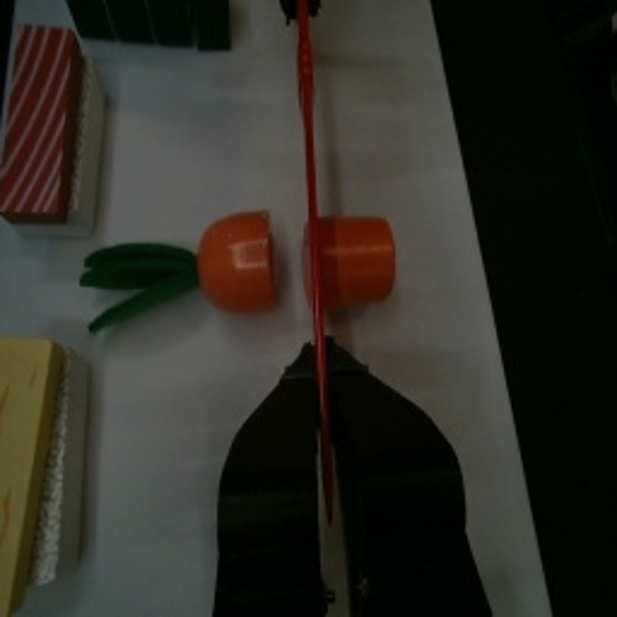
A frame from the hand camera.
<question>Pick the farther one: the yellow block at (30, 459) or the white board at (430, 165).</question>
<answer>The white board.</answer>
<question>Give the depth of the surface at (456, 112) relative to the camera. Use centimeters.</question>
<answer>24.4 centimeters.</answer>
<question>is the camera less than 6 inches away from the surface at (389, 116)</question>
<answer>No.</answer>
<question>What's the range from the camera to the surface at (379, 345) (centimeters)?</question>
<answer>20.5 centimeters.</answer>
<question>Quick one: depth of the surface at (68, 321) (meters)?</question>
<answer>0.182 meters.</answer>
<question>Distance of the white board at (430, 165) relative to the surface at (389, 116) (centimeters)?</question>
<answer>3.4 centimeters.</answer>
